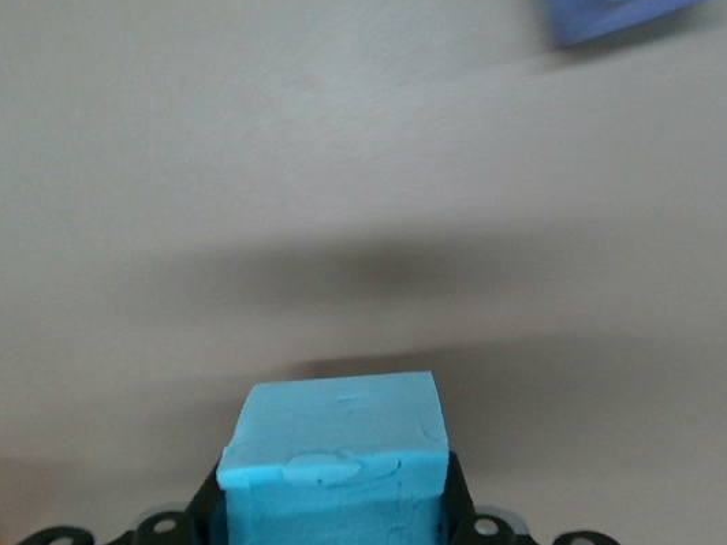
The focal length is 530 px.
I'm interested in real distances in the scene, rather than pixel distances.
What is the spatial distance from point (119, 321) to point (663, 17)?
25.7 centimetres

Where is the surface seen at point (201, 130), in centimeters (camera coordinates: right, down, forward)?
(-6.6, -5.8, 21.7)

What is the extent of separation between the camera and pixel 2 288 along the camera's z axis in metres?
0.230

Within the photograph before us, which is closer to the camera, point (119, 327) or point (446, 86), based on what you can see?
point (446, 86)

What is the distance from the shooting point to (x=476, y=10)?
0.207 metres

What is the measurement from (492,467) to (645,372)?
81 millimetres

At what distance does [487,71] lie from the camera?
0.211 m

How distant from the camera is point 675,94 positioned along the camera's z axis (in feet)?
0.691

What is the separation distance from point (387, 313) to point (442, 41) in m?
0.113

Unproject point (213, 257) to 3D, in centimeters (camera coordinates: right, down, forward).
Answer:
(-6.3, -0.6, 22.6)

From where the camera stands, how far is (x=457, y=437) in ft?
0.783

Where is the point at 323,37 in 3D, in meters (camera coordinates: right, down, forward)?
(-0.016, -0.093, 0.209)

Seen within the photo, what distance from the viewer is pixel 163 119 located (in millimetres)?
216

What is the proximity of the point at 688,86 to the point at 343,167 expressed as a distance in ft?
0.469

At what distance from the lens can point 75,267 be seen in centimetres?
22.8

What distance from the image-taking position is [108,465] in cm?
24.4

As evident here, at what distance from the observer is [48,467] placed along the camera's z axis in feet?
0.802

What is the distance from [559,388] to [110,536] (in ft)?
0.726

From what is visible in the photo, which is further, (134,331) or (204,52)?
(134,331)

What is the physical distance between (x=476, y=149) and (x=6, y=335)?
21.8 cm

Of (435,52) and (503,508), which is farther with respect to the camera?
(503,508)
